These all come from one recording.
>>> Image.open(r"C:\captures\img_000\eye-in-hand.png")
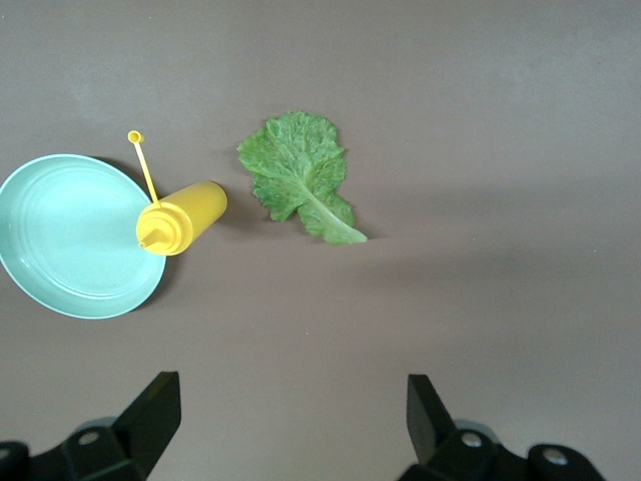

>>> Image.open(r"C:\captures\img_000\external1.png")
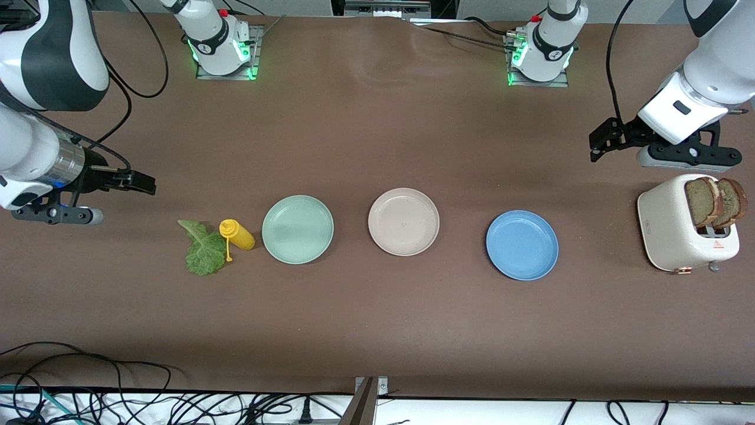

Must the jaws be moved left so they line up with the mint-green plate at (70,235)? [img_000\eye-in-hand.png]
yep

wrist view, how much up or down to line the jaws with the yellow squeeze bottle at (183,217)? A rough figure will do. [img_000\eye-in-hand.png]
up 61 millimetres

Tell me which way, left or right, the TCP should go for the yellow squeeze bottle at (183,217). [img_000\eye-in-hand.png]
left

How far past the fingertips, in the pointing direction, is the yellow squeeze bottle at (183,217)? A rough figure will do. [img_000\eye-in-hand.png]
175 millimetres

